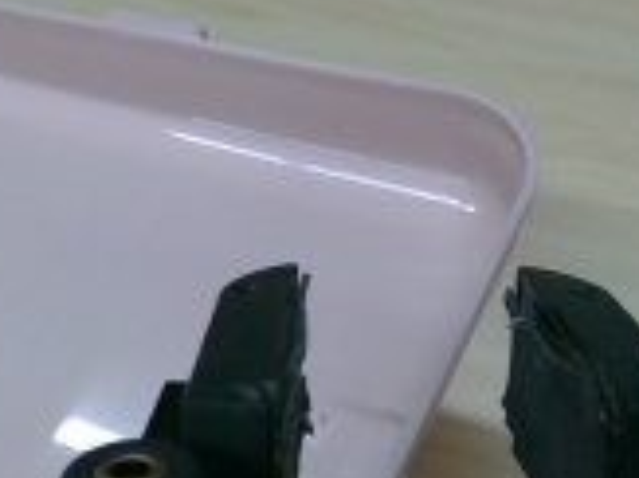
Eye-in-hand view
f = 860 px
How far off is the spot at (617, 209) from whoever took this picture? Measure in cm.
27.7 cm.
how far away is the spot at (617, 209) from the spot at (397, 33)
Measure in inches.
4.7 in.
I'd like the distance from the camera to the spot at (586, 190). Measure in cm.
28.4 cm.
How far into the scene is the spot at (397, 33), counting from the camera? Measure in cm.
34.5 cm.
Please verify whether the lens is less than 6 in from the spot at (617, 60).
No.
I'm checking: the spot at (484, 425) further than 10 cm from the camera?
Yes.
